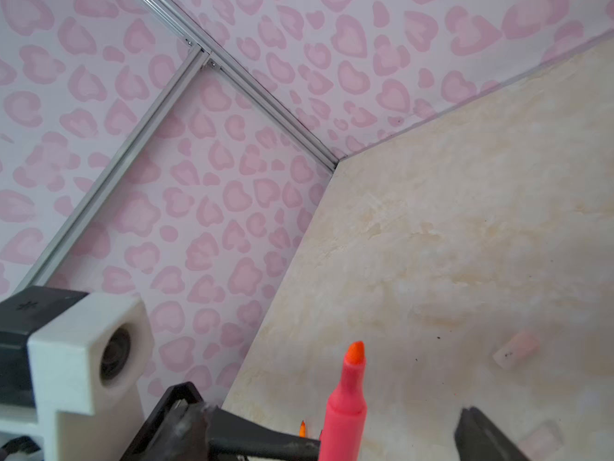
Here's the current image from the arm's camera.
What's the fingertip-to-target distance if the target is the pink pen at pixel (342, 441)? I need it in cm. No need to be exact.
3
